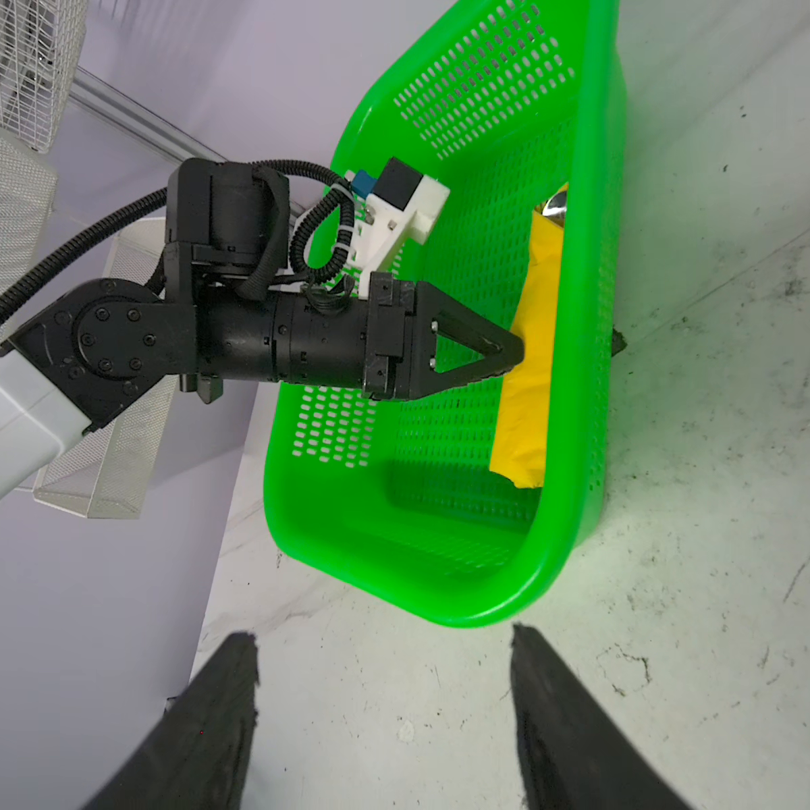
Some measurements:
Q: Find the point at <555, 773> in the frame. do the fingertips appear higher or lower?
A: higher
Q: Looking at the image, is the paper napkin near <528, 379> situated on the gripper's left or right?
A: right
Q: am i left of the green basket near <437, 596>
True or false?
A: true
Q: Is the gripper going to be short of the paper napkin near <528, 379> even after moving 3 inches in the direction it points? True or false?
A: true
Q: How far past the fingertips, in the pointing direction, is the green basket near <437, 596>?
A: ~9.1 centimetres
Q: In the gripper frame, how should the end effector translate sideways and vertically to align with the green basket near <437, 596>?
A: right: 3.1 centimetres, down: 9.2 centimetres
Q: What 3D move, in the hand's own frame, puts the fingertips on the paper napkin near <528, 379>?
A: right: 9.8 centimetres, down: 3.4 centimetres, forward: 19.4 centimetres
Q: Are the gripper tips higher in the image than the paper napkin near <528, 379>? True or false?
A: false
